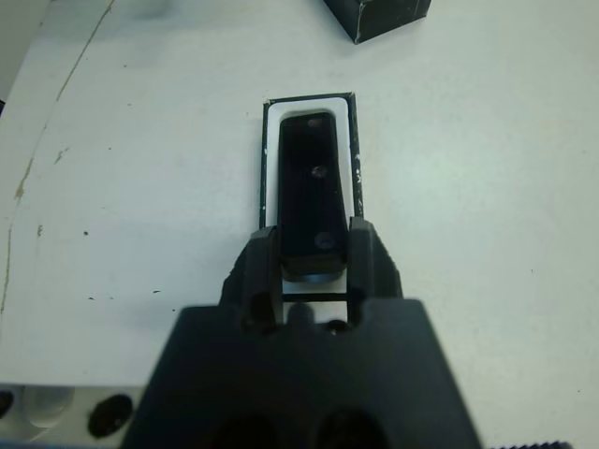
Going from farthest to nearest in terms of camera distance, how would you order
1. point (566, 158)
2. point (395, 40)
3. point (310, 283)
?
point (395, 40), point (566, 158), point (310, 283)

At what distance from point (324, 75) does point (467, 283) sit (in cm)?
14.7

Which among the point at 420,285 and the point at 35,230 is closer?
the point at 420,285

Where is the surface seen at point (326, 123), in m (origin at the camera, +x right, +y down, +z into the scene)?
(0.008, -0.056, 0.135)

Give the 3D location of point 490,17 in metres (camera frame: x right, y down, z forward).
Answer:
(0.118, -0.145, 0.176)

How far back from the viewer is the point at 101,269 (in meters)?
0.15

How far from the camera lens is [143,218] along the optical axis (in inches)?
6.20

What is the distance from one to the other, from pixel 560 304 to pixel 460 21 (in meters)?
0.18

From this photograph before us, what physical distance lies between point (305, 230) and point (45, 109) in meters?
0.21

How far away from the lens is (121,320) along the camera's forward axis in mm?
143

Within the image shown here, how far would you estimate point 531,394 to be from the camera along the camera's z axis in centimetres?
12.2

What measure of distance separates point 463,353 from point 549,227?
0.08 meters

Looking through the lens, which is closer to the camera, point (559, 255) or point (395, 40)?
point (559, 255)

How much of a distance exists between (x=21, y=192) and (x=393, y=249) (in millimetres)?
225

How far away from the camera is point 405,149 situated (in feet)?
0.51

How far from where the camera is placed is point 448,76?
166mm

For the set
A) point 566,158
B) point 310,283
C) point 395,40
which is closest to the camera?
point 310,283

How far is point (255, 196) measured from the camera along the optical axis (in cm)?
15.6

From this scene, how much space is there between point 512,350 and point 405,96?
0.15 meters

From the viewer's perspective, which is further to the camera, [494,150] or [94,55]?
[94,55]

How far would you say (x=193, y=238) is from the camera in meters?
0.15

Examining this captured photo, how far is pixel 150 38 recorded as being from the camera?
0.629ft

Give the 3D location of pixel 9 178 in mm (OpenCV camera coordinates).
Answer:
(-191, -40, 171)
